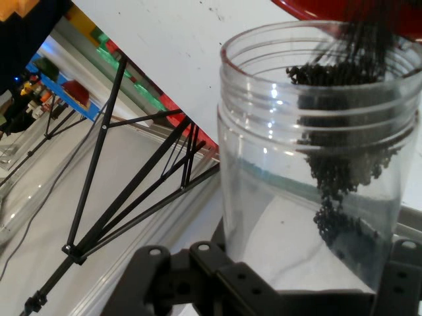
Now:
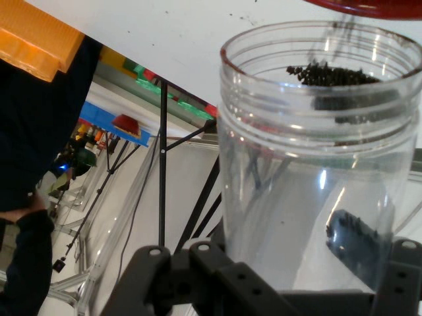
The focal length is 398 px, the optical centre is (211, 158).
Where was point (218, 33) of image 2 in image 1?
[185, 20]
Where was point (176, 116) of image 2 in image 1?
[129, 98]
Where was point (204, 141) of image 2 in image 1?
[151, 131]
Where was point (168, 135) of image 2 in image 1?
[115, 114]
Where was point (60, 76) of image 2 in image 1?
[16, 20]
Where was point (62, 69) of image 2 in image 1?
[19, 12]
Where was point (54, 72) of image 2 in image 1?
[9, 12]
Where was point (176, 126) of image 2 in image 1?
[127, 108]
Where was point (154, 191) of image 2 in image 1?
[88, 168]
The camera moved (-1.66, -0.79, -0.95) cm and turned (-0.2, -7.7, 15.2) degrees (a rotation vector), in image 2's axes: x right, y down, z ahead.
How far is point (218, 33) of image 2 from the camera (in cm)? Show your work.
Same point in image 1: (185, 20)
Lens distortion: small
With the camera's turn undone = (185, 20) rotated by (0.2, 7.7, -15.2) degrees = (203, 24)
Shift in x = 203 - 218 = -15 px
Pixels from centre = 203 - 211 = -8 px
Depth = (focal length * move right - pixels from centre * move ahead) / shift = (398 * (-1.66) - (-8) * (-0.95)) / (-15) = (-660.68 - 7.6) / (-15) = -668.28 / (-15) = 44.6 cm
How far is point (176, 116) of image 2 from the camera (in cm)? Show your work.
Same point in image 1: (129, 98)
Lens distortion: small
With the camera's turn undone = (129, 98) rotated by (0.2, 7.7, -15.2) degrees = (170, 114)
Shift in x = 170 - 176 = -6 px, too small to triangulate
Estimated depth ~ 135.0 cm
